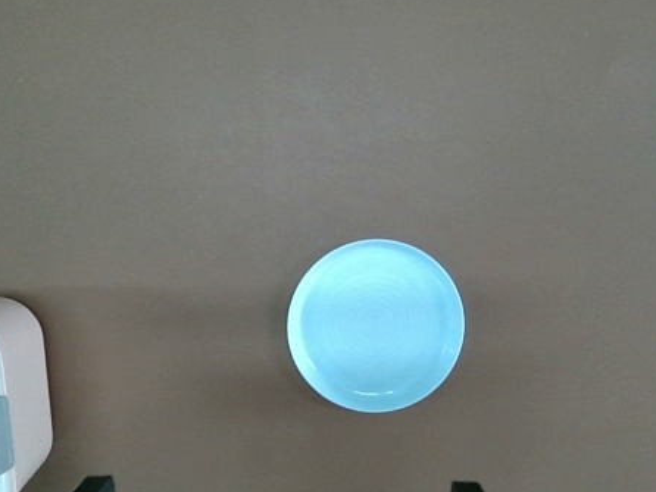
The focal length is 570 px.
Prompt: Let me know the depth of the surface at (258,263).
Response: 60.1 cm

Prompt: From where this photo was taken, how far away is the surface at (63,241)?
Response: 59.6 cm

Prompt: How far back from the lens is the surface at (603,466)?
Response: 62.2 cm

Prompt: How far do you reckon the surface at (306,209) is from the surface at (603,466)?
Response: 44.0 cm

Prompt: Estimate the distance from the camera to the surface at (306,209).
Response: 59.8 cm

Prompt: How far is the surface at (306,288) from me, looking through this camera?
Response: 59.0 cm

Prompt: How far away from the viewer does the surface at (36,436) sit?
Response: 54.9 cm

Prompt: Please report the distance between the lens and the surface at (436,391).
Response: 61.3 cm

